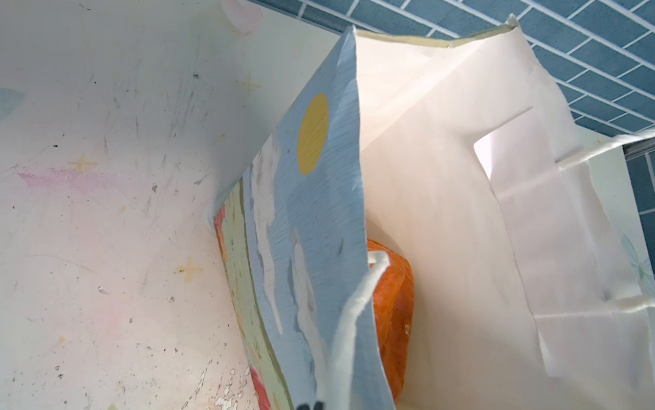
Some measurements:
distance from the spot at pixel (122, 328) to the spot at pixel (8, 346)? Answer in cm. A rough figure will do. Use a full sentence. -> Measured in 3D, the distance from the spot at pixel (122, 328) to the spot at pixel (8, 346) is 8 cm.
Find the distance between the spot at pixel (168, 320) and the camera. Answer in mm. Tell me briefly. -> The depth of the spot at pixel (168, 320) is 316 mm.
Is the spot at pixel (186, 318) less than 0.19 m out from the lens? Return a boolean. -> false
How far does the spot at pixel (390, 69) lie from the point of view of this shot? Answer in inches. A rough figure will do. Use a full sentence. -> Seen from the camera, the spot at pixel (390, 69) lies at a depth of 6 in.
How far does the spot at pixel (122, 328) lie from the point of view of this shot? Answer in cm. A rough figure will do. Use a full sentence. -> The spot at pixel (122, 328) is at a depth of 30 cm.
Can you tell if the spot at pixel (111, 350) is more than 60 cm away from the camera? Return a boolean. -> false
